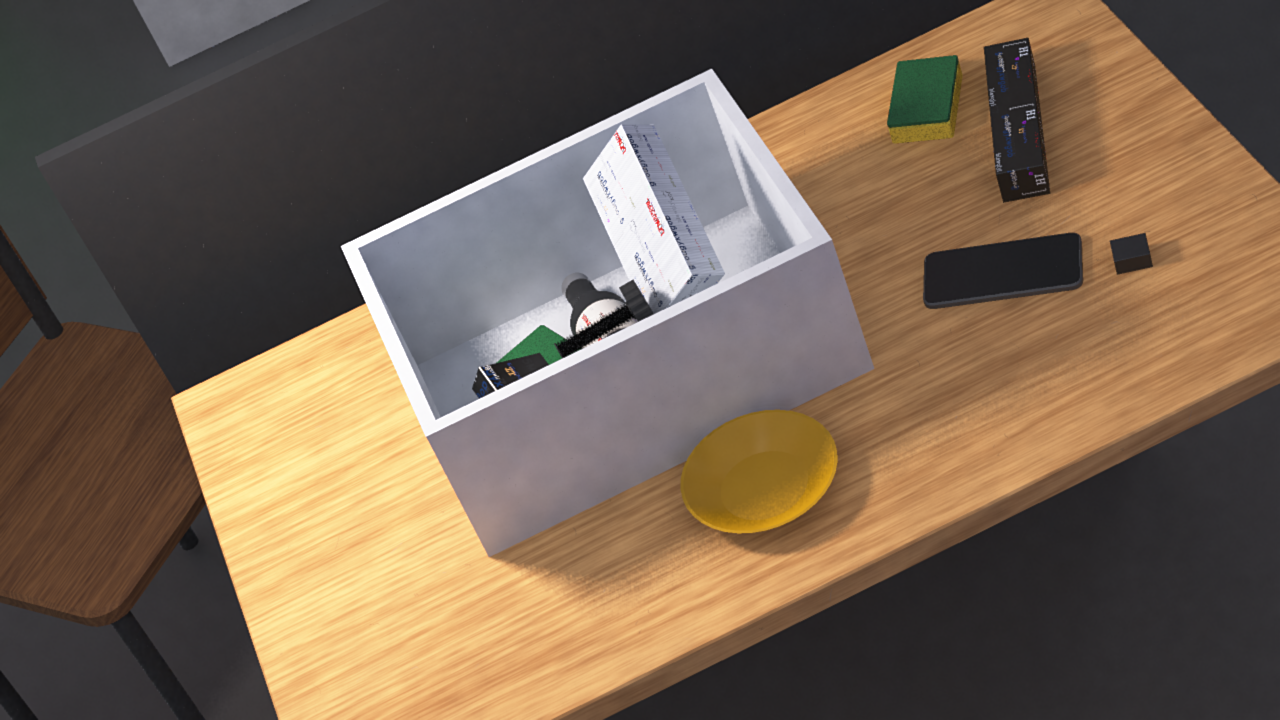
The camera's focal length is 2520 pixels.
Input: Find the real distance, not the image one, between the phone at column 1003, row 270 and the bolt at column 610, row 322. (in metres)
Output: 0.38
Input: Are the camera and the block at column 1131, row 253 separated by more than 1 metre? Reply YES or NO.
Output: YES
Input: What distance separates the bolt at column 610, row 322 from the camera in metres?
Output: 2.32
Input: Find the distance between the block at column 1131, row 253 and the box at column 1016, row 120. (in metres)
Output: 0.21
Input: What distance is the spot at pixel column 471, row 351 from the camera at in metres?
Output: 2.53
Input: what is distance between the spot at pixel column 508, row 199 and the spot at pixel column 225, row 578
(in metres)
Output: 1.42
